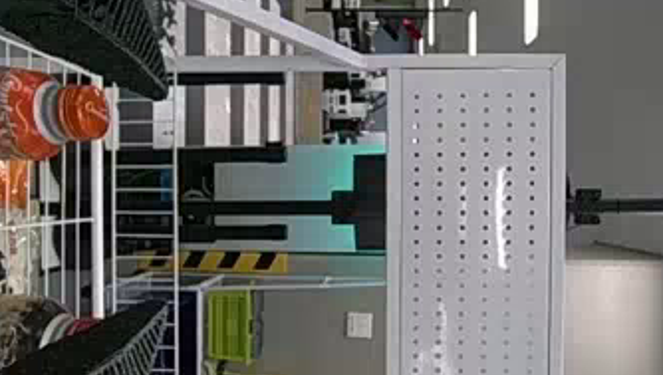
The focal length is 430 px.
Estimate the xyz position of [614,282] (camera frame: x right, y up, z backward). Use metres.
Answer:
(1.349, -0.455, -2.008)

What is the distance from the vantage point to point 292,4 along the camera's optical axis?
20.309 feet

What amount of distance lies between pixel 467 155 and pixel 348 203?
92.0cm

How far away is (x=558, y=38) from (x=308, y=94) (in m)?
2.679

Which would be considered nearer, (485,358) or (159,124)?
(485,358)

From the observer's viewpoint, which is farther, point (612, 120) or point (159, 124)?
point (612, 120)

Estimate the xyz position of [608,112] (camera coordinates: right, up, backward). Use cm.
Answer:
(168.3, 45.8, -258.6)

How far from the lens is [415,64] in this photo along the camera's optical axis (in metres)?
0.471

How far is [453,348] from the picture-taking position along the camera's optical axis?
468mm

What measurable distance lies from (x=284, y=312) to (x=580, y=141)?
7.425 ft

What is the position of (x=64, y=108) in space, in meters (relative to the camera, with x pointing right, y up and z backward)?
(-0.173, 0.051, -0.279)

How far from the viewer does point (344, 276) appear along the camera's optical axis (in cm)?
214.4

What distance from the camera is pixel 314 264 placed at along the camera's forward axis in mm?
2168

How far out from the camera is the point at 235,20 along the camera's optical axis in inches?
13.69

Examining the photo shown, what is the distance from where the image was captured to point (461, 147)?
0.469 m

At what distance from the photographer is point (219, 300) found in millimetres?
1897

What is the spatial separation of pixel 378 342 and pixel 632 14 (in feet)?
7.504

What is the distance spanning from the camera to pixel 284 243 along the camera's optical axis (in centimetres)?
220.8

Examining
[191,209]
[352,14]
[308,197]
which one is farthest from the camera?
[352,14]

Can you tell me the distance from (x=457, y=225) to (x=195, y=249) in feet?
6.510

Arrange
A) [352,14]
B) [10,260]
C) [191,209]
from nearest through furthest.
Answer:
1. [10,260]
2. [191,209]
3. [352,14]

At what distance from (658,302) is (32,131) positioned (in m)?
2.503
